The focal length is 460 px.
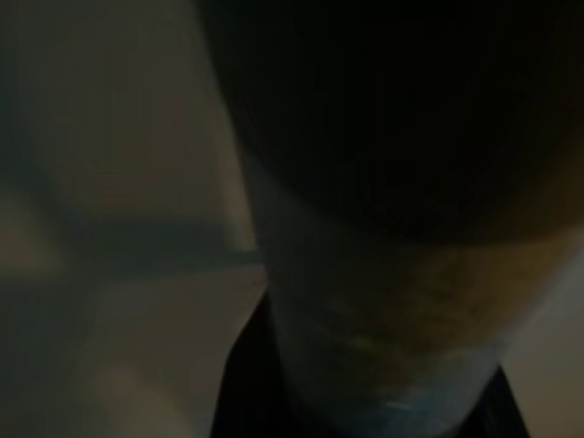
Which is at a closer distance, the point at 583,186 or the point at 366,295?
the point at 366,295

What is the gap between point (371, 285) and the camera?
6.1 centimetres

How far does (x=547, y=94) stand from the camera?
7.7 cm

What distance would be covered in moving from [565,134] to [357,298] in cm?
5.5

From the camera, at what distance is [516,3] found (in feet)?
0.236

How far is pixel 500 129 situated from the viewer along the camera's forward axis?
0.078 metres

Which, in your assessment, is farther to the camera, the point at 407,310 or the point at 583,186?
the point at 583,186

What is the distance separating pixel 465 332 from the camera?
0.211 ft

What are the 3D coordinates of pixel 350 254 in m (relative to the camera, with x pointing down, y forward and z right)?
(0.005, 0.065, 0.008)

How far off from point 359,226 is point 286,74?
3.3cm

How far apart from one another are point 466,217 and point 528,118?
2.1 cm

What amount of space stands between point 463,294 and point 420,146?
0.088 feet

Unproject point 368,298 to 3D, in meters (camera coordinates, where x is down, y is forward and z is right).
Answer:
(0.011, 0.061, 0.010)

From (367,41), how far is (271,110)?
23 millimetres

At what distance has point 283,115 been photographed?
0.088 m

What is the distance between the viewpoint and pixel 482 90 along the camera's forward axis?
7.5cm

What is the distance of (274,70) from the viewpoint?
3.40 inches

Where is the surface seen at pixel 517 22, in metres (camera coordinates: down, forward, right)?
(-0.033, 0.072, 0.037)

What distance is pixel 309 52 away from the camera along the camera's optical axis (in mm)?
82
